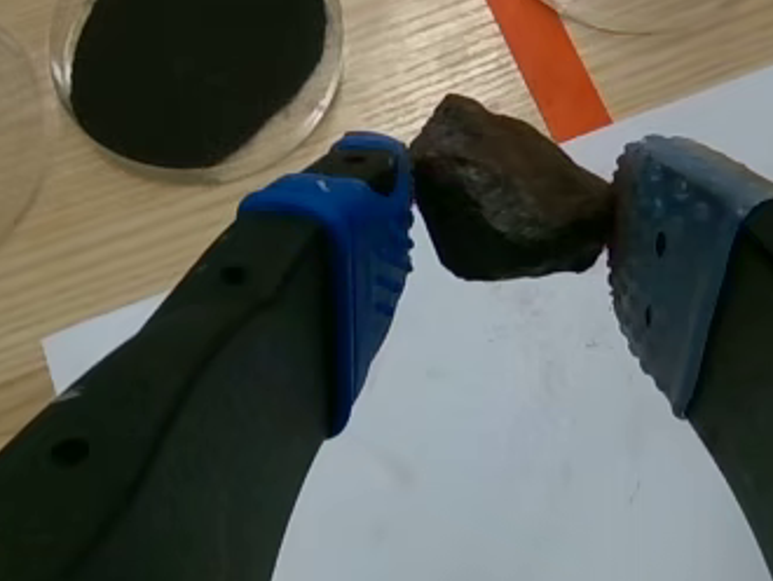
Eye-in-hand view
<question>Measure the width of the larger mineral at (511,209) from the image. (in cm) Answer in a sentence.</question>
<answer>Side to side, the width of the larger mineral at (511,209) is about 3.4 centimetres.</answer>
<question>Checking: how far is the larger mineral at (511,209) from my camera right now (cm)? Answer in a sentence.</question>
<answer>The range from the camera to the larger mineral at (511,209) is 14.1 centimetres.</answer>
